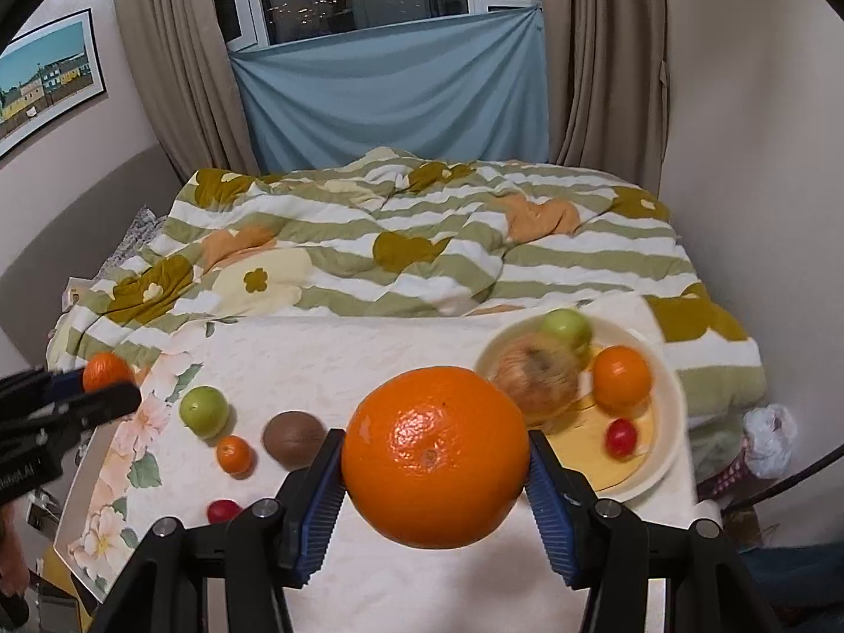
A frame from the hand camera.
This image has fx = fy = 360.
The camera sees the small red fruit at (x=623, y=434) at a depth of 25.4 centimeters.
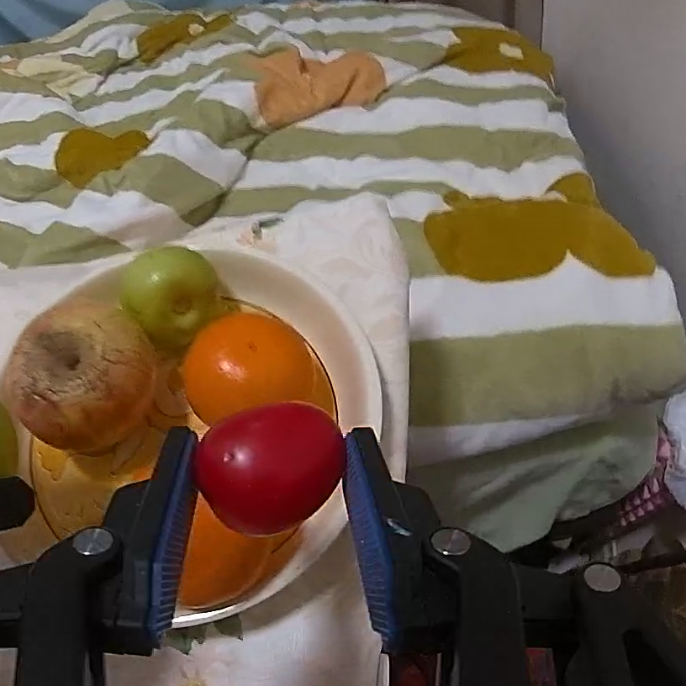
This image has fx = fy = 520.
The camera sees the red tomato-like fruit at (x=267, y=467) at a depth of 10.6 centimeters.
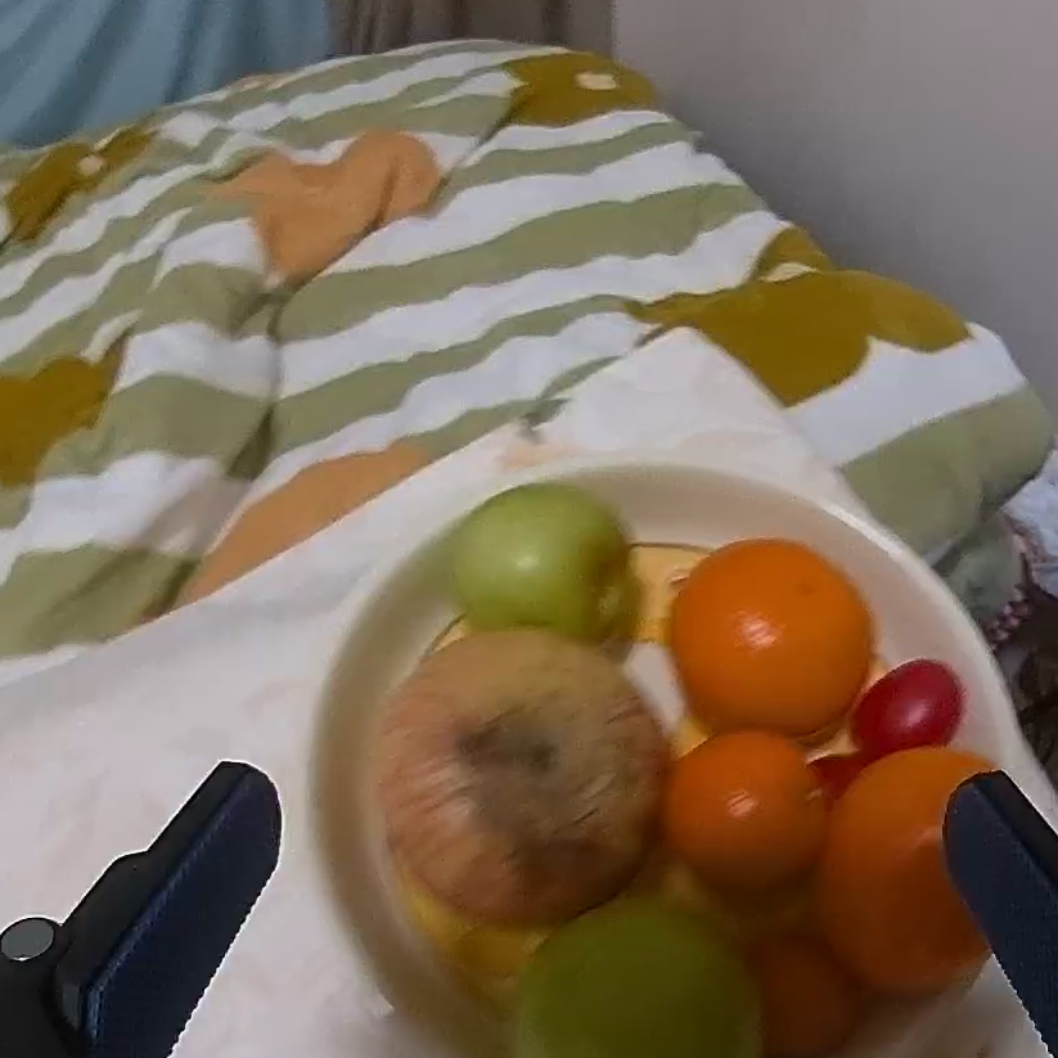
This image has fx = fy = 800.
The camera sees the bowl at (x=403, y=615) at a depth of 22.6 centimeters.
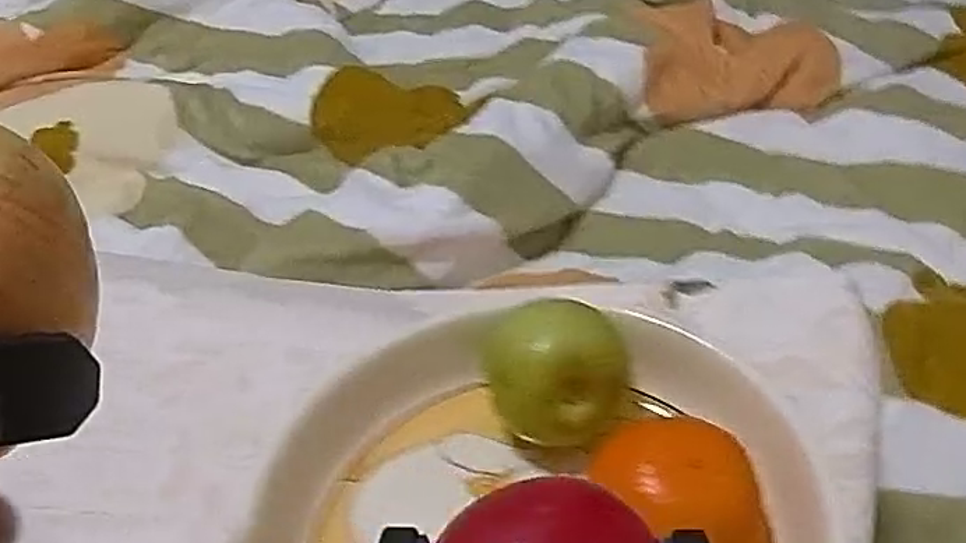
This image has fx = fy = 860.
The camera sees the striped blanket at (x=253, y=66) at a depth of 85.4 centimeters.
